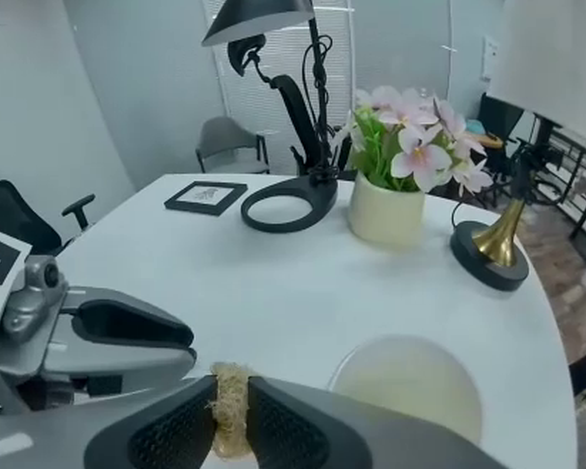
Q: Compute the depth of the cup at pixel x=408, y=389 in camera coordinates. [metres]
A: 0.156m
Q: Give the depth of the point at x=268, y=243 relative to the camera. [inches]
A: 12.5in
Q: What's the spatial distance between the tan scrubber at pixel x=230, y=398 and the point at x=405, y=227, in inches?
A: 11.5in
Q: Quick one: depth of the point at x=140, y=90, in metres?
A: 1.389m
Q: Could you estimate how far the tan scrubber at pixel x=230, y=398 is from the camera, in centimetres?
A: 8.4cm
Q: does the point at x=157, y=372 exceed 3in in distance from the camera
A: yes
